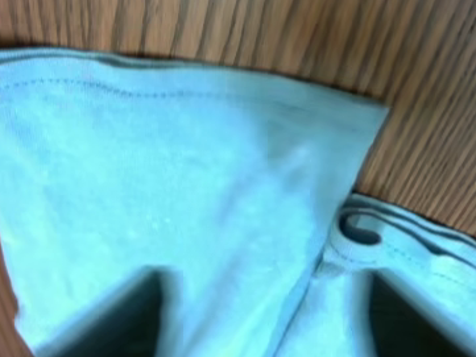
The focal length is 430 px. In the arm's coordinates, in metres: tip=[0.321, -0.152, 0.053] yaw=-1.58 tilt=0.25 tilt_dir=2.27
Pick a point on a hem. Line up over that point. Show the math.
Hem: pixel (162, 81)
Where the gripper would land: (298, 142)
Gap right in the picture ≈ -0.045 m
Gap up in the picture ≈ 0.018 m
Picture right, in the arm's axes = (cos(yaw), sin(yaw)) = (cos(-1.58), sin(-1.58)) = (-0.009, -1.000)
Picture up, in the arm's axes = (-sin(yaw), cos(yaw)) = (1.000, -0.009)
Move = gap right × picture right + gap up × picture up = -0.045 × (-0.009, -1.000) + 0.018 × (1.000, -0.009) = (0.018, 0.045) m
Target = tip + move = (0.321, -0.152) + (0.018, 0.045) = (0.339, -0.107) m
Length of the move = √(0.018² + 0.045²) = 0.048 m
Lined up to begin with (within 0.02 m)? 0.048 ≥ 0.02, so no
